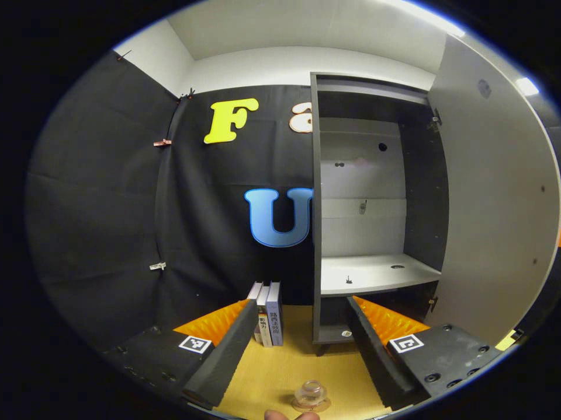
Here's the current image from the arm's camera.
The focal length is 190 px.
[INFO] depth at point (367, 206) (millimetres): 623
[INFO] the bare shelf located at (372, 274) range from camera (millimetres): 445
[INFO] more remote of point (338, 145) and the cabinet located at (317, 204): point (338, 145)
